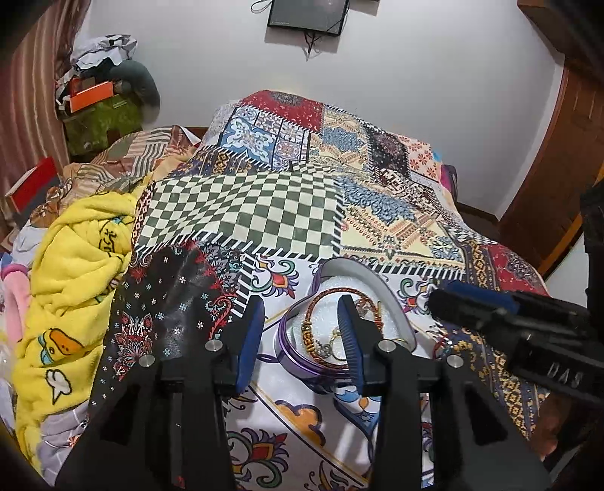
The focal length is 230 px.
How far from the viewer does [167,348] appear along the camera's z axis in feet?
0.49

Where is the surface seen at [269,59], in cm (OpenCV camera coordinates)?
(-19.2, -104.8, 100.4)

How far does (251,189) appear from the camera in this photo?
0.26 meters

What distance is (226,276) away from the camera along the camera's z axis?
0.19 meters

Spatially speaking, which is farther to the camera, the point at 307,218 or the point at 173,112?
the point at 173,112

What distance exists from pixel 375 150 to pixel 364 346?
2.041ft

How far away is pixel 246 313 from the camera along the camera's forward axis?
3.94 inches

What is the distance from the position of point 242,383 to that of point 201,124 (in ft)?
5.28

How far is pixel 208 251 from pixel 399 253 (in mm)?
194

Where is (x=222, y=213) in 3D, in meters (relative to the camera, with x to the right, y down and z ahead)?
(-0.081, -0.030, 0.223)

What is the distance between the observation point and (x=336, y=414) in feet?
0.40

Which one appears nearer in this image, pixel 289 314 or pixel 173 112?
pixel 289 314

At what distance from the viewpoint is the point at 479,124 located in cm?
113.8

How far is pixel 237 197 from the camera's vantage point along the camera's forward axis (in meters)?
0.25

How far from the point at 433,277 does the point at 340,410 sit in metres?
0.17

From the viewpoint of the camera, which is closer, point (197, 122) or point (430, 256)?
point (430, 256)

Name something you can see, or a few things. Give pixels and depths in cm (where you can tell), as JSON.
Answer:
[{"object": "yellow blanket", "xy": [76, 272]}, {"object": "box", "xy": [396, 314], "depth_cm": 16.8}, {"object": "quilt", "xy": [242, 212], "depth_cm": 22.4}, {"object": "gold ring", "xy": [337, 346]}]

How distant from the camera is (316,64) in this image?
1029 millimetres
